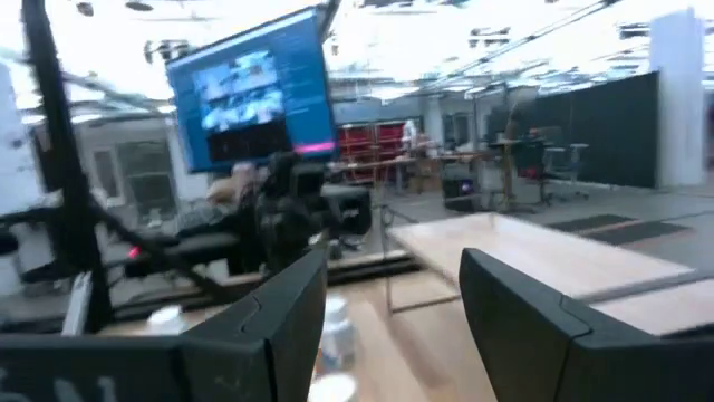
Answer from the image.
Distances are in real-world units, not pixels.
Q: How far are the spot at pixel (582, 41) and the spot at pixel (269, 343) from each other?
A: It's about 601 cm.
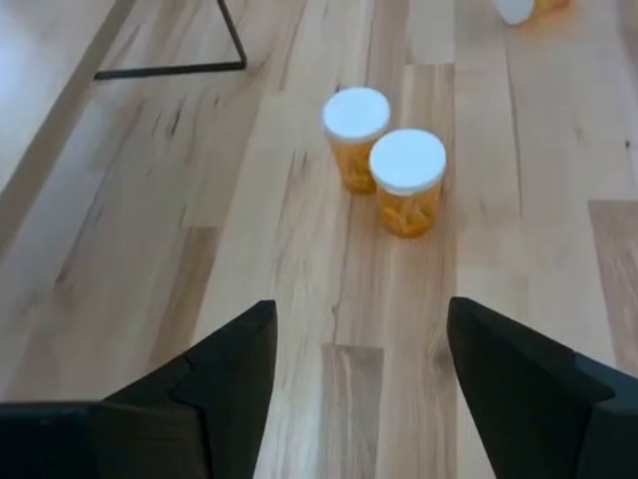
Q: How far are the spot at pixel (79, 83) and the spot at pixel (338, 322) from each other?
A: It's about 20 cm.
